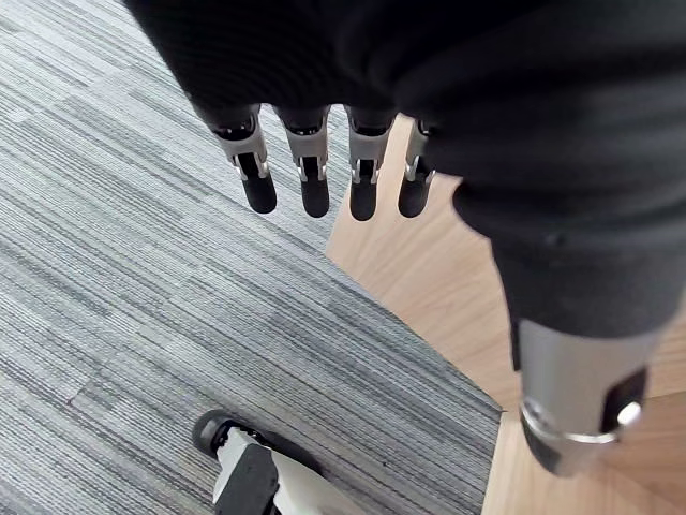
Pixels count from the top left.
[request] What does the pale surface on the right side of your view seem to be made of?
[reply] It seems to be made of light wood or a wood-look laminate.
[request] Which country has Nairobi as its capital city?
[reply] Kenya
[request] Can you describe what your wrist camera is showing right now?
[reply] I see my black and silver robotic fingers and thumb hanging into view from the top and right. Beneath them is a grey striped floor covering, with a light wood-grain surface on the right. At the bottom there is a white and black object with a rounded dark end, resting on or just above the floor.
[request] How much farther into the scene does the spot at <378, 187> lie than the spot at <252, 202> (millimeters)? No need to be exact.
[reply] 239
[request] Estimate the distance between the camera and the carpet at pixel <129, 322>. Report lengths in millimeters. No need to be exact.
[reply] 503
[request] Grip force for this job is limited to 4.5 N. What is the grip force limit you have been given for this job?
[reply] 4.5 N
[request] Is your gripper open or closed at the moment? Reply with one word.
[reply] Open
